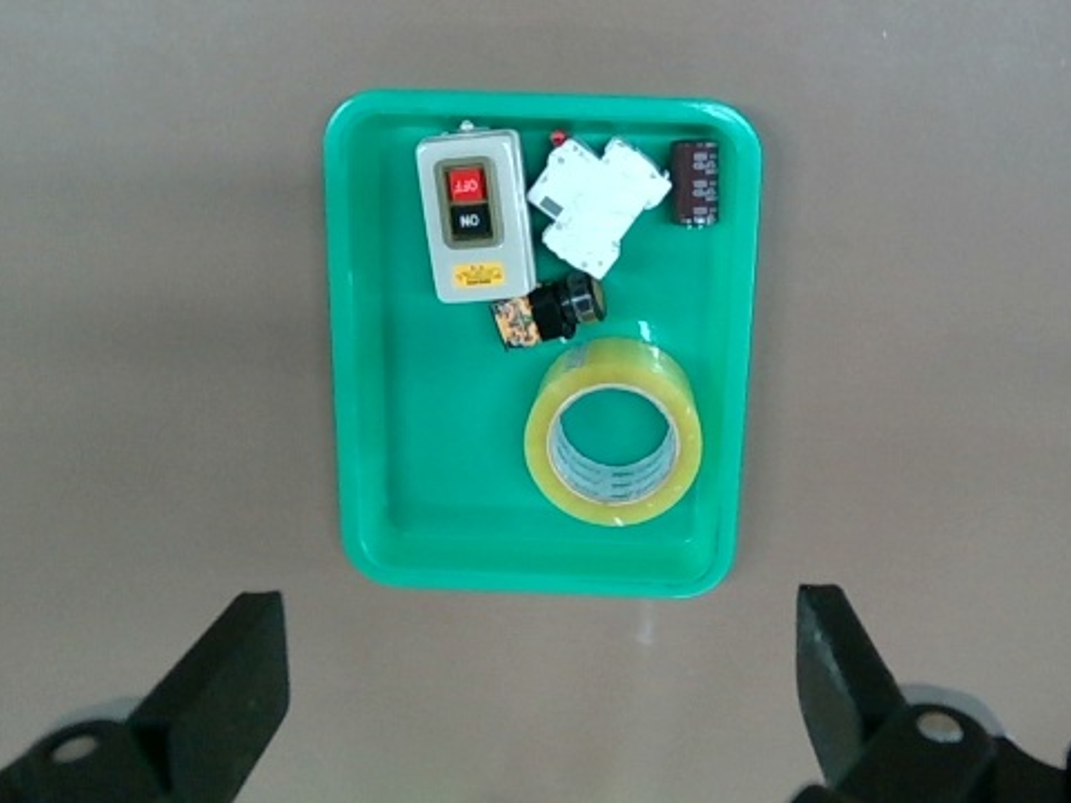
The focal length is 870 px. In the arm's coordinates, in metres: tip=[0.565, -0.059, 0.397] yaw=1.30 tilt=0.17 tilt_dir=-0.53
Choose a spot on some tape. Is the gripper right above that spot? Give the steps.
Tape: at (596, 491)
Going straight down, the gripper lands at: (609, 229)
Error right in the image: about -0.011 m
Error up in the image: about -0.171 m
Image right, in the arm's axes = (cos(yaw), sin(yaw)) = (cos(1.30), sin(1.30)) = (0.267, 0.964)
Image up, in the arm's axes = (-sin(yaw), cos(yaw)) = (-0.964, 0.267)
Move = error right * image right + error up * image up = -0.011 * (0.267, 0.964) + (-0.171) * (-0.964, 0.267) = (0.162, -0.056) m
Goal = tip + move = (0.565, -0.059) + (0.162, -0.056) = (0.727, -0.115) m
Distance to move = sqrt(0.162^2 + (-0.056)^2) = 0.171 m
Lined up (within 0.02 m)? 0.171 >= 0.02, so no
